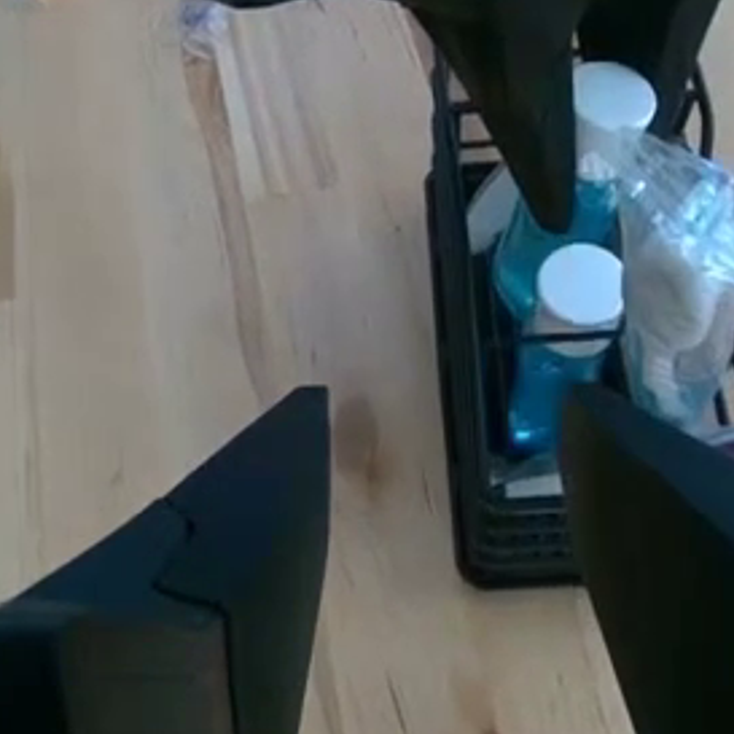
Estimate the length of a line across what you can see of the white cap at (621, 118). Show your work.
Real span ≈ 1.8 cm
Edges: (576, 122), (651, 117)
Apparent span = sqrt((651 - 576)^2 + (122 - 117)^2) = 75 px
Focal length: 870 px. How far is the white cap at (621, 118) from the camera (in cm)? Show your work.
Depth = focal length * real span / apparent span = 870 * 1.8 / 75 = 20.9 cm
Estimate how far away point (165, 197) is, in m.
0.355
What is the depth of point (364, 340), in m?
0.319
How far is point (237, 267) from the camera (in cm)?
33.7
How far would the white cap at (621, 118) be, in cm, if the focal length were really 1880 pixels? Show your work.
Depth = focal length * real span / apparent span = 1880 * 1.8 / 75 = 45.1 cm
